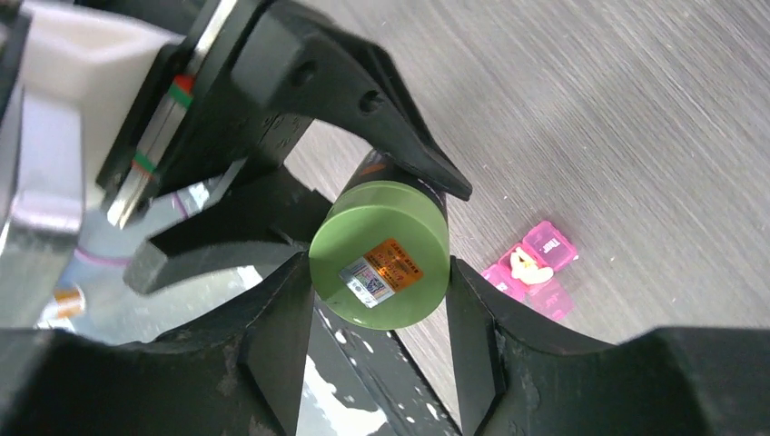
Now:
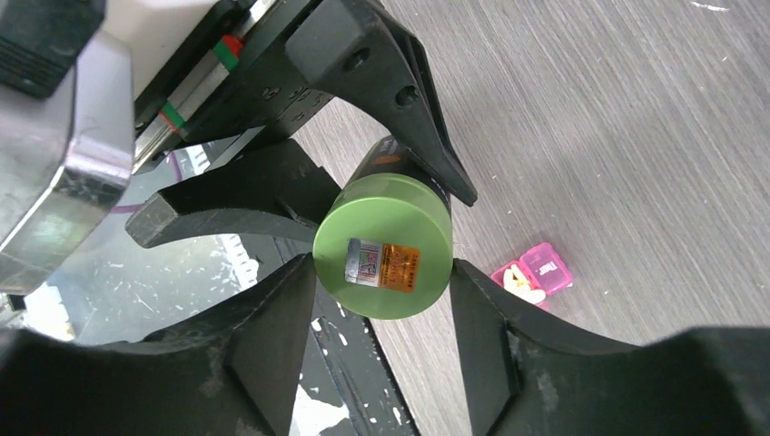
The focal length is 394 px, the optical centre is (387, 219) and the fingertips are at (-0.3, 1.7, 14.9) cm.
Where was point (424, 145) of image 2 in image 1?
[402, 147]
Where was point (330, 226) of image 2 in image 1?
[321, 241]
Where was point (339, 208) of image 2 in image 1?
[327, 222]
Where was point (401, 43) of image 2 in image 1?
[358, 51]
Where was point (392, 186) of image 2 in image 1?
[378, 193]
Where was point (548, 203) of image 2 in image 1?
[541, 183]
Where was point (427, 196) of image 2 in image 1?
[413, 197]
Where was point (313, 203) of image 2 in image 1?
[309, 225]
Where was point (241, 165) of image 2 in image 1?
[233, 201]
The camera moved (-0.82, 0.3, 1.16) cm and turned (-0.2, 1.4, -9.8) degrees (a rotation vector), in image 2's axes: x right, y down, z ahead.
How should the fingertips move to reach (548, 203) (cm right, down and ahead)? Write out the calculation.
Match in image 1: (541, 183)
Lens distortion: small
Corrected for the turn = (541, 183) rotated by (0.2, -1.4, 9.8) degrees = (534, 208)
Shift in x = 534 - 548 = -14 px
Pixels from centre = 534 - 387 = 147 px
Depth = (focal length * move right - pixels from centre * move ahead) / shift = (394 * (-0.82) - 147 * 1.16) / (-14) = (-323.08 - 170.52) / (-14) = -493.6 / (-14) = 35.3 cm
Right of the camera: about 14.6 cm
Down from the camera: about -1.4 cm
From the fingertips = (right, down, depth) - fingertips = (14.6, -1.4, 35.3) - (-0.3, 1.7, 14.9) = (14.9, -3.1, 20.4) cm
Between the fingers? no
